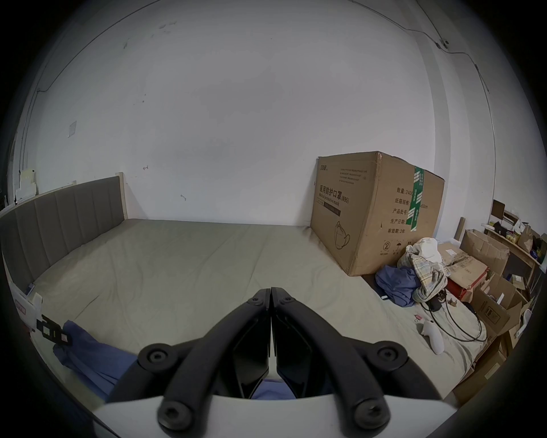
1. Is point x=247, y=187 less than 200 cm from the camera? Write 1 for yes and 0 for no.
1
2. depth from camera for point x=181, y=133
89.1 cm
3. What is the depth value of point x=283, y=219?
115.6 cm
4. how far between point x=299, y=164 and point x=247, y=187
38.8 cm
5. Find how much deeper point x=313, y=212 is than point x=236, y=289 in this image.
62.9 cm
